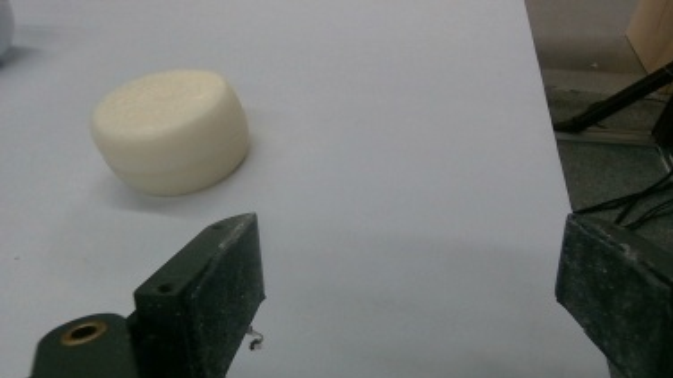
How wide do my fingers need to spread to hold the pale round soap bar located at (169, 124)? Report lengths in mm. roughly 61 millimeters
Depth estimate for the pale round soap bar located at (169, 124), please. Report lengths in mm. It's roughly 163 millimeters from the lens.
